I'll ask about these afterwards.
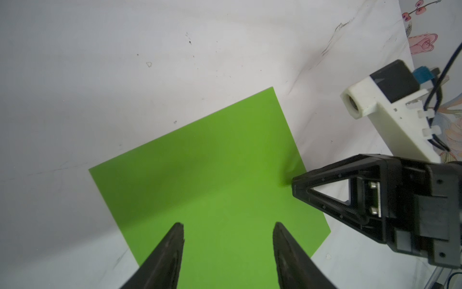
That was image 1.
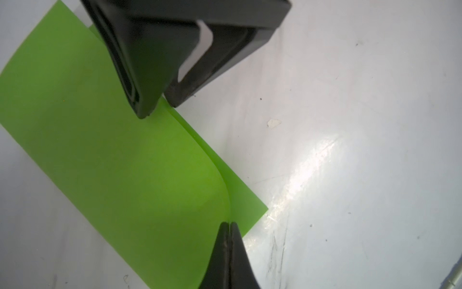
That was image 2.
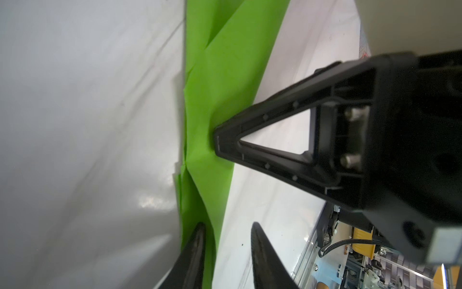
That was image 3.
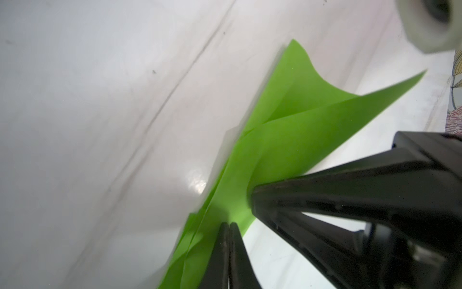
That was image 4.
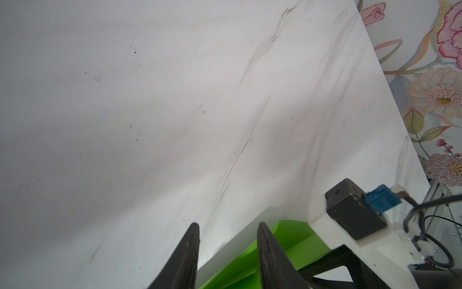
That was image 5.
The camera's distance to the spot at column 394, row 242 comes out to 11.9 cm.
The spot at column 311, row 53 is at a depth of 30.9 cm.
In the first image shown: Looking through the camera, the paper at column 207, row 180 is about 15.4 cm away.
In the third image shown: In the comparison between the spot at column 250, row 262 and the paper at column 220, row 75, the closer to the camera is the paper at column 220, row 75.
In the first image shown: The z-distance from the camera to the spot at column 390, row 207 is 13.1 cm.
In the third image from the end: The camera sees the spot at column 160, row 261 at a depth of 8.4 cm.
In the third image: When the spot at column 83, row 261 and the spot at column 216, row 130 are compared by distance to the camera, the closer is the spot at column 83, row 261.
